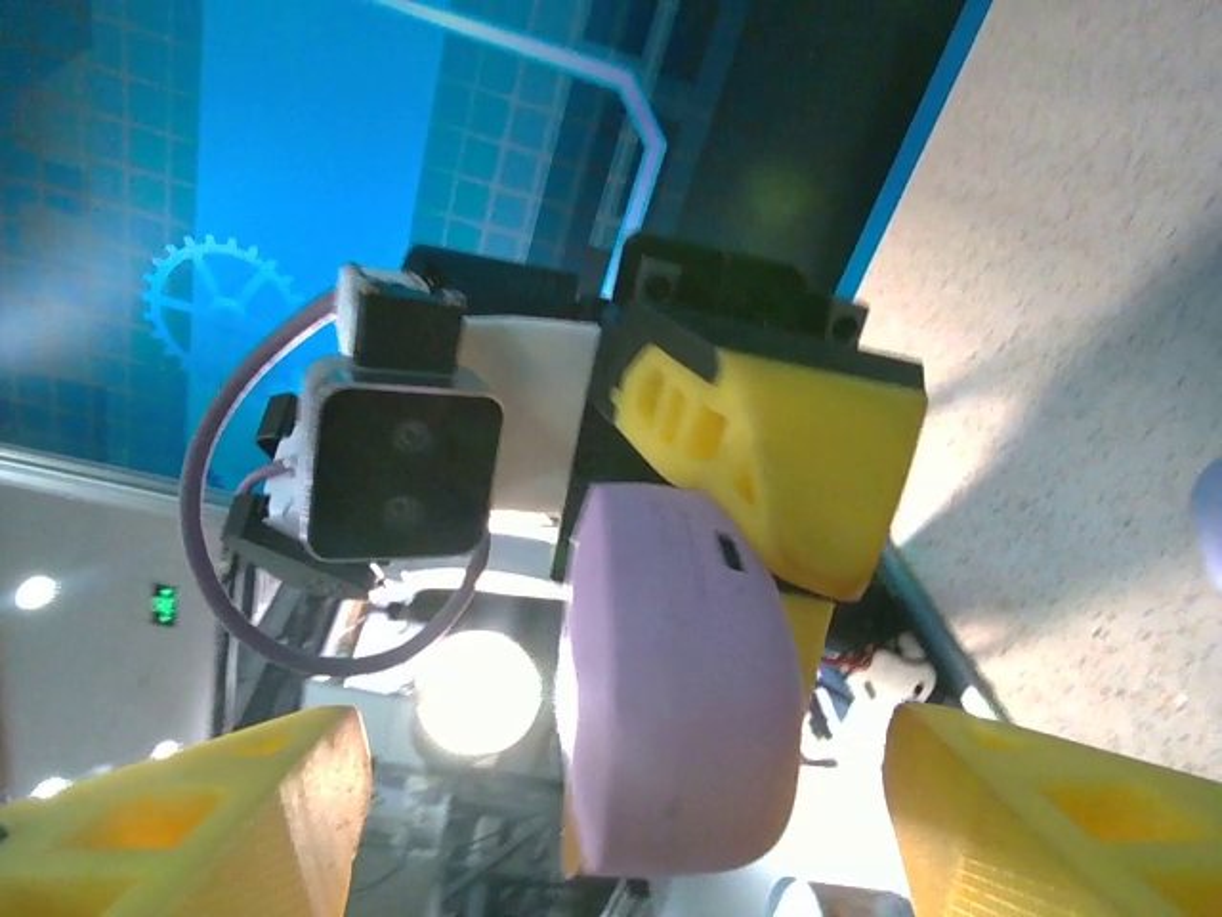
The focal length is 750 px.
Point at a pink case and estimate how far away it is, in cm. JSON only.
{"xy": [680, 715], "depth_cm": 8.2}
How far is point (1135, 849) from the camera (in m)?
0.060
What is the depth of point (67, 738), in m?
3.661
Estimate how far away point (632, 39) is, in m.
0.632
